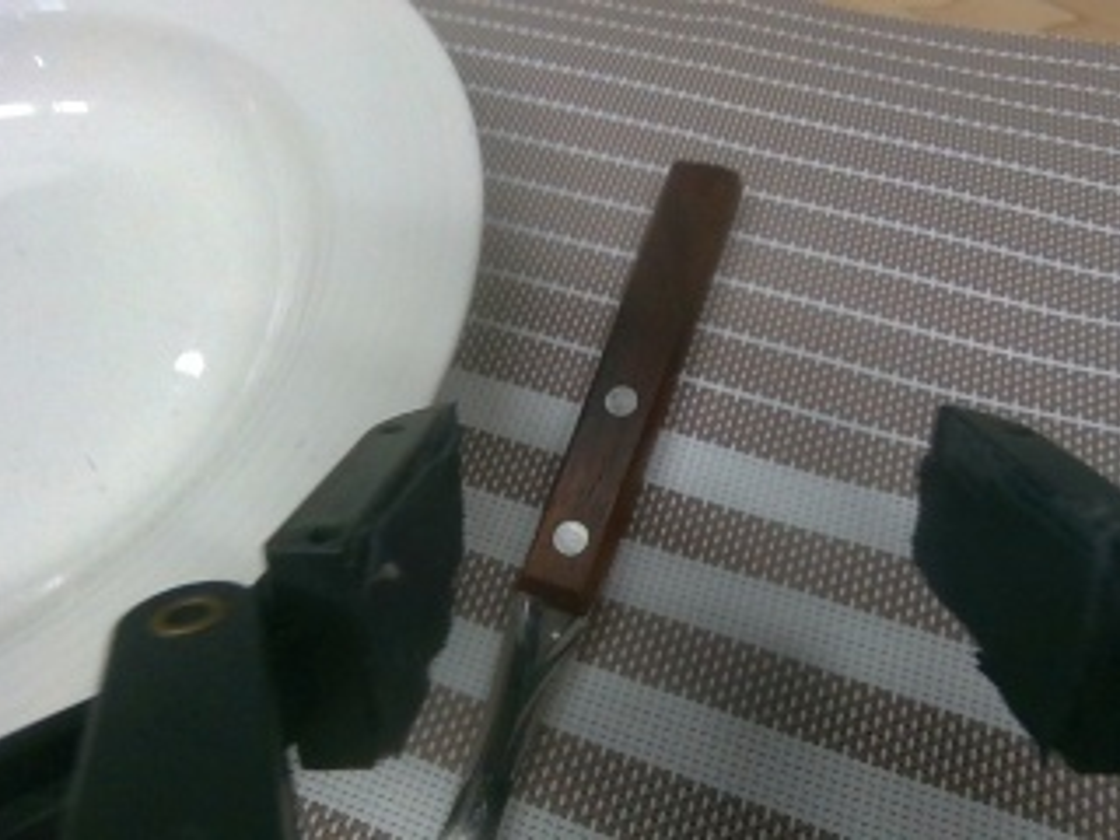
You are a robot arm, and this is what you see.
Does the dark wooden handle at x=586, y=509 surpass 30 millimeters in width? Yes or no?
No
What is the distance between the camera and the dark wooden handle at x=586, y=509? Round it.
13 centimeters
